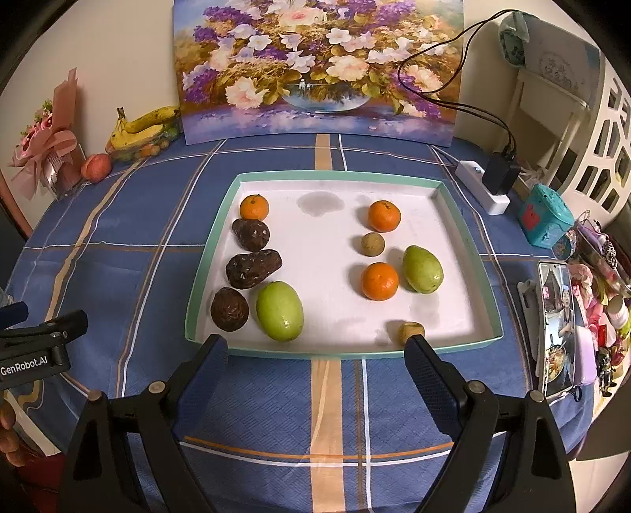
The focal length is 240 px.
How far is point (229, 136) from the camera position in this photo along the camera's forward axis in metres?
0.427

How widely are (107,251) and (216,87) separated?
365 millimetres

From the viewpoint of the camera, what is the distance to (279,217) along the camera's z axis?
28.7cm

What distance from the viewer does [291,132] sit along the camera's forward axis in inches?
16.84

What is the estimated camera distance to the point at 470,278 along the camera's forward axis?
0.232 m

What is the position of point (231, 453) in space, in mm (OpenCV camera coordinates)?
(-67, 147, 145)

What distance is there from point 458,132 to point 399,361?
0.594 m

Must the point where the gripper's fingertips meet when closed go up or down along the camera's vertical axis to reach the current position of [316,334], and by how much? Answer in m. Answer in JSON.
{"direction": "down", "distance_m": 0.020}

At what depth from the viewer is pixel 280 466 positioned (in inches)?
5.57

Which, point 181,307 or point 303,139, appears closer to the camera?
point 181,307

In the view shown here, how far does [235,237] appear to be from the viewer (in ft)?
0.885

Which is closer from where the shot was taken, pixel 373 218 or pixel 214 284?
pixel 214 284

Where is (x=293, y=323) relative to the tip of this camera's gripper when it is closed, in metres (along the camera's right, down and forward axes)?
(-0.017, 0.004, 0.056)

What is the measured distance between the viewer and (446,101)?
349mm

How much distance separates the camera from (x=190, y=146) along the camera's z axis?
0.427 m

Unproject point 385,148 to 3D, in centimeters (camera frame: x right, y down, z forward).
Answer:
(13.3, -22.6, 39.6)

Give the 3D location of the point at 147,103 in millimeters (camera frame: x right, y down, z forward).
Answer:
(-425, -426, 390)

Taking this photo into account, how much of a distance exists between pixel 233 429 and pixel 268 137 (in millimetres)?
471

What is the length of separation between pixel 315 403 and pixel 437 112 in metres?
0.537

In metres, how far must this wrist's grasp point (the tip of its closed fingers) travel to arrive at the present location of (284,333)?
0.061

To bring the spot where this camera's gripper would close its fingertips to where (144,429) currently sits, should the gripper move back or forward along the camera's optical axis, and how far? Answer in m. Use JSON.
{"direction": "back", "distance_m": 0.084}

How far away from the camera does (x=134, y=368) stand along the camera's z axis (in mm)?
180

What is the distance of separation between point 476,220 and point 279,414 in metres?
0.345

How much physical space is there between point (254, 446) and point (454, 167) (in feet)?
1.697

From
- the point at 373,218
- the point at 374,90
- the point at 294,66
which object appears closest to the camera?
the point at 373,218

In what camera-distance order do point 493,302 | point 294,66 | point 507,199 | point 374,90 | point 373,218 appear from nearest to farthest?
point 493,302, point 373,218, point 507,199, point 294,66, point 374,90

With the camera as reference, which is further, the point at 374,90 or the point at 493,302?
the point at 374,90
